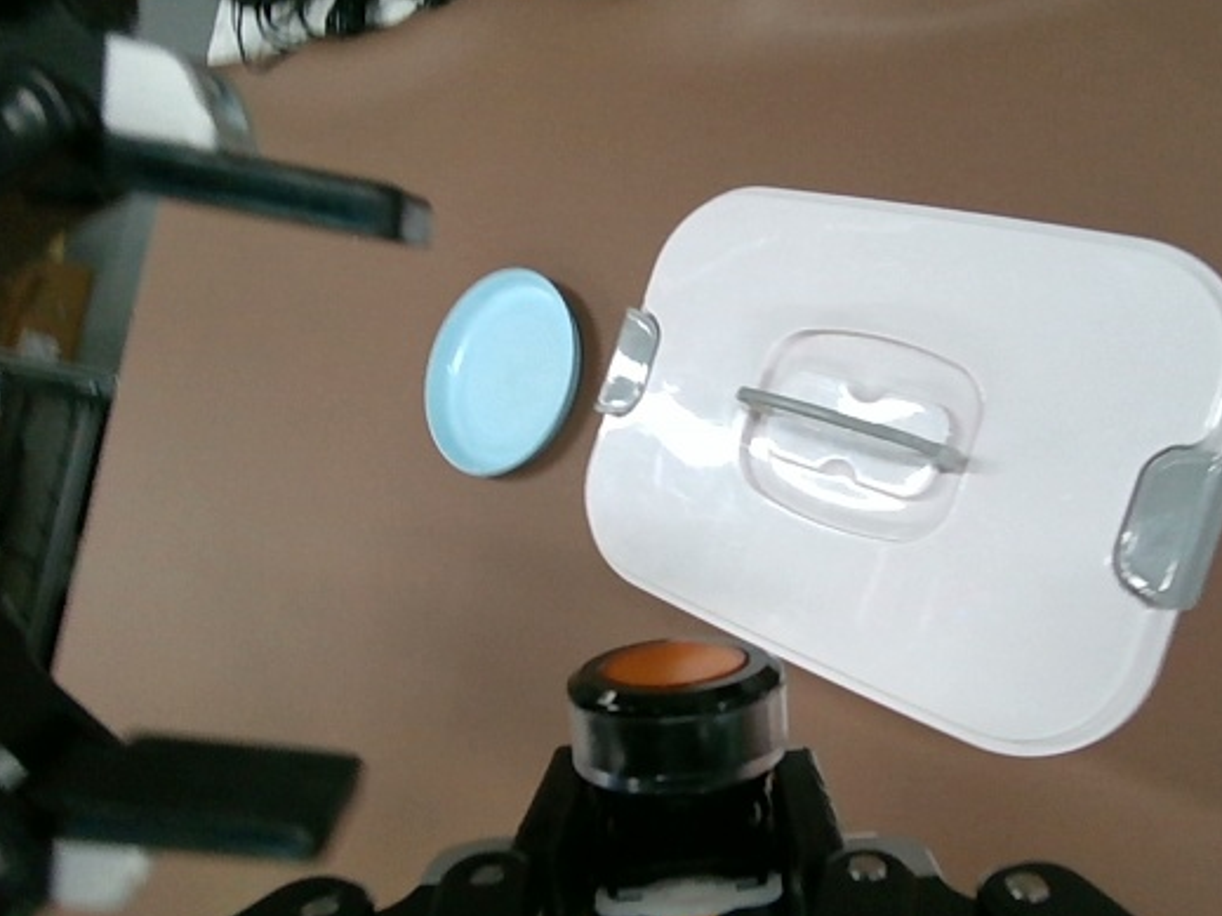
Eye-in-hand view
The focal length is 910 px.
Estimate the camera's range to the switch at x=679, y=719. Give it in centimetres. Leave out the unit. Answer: 13.1
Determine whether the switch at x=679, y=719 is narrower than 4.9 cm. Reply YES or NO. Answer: YES
